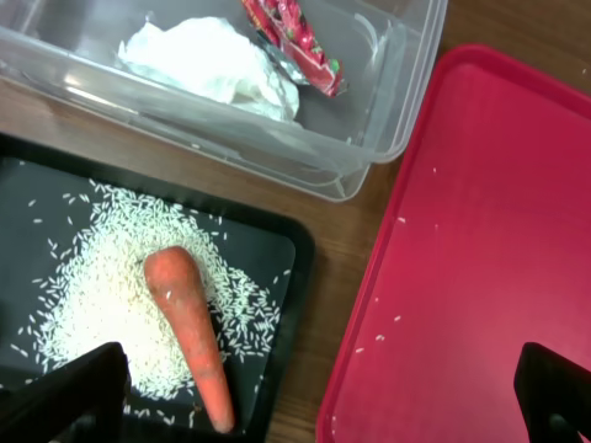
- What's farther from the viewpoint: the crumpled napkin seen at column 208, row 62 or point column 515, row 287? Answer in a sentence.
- The more distant is point column 515, row 287.
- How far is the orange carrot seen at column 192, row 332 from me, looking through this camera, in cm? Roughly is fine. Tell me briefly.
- Looks like 30 cm.
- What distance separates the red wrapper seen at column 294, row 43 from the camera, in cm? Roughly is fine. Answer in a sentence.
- It's roughly 34 cm from the lens.
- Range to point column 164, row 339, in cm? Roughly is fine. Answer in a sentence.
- The depth is 32 cm.
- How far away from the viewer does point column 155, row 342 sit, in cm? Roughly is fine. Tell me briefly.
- Depth: 32 cm.
